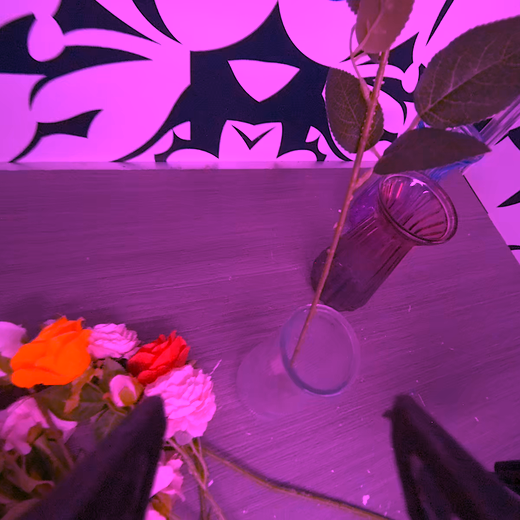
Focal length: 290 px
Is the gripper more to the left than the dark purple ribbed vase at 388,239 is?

yep

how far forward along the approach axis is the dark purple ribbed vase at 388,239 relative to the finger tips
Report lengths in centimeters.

24.0 centimetres

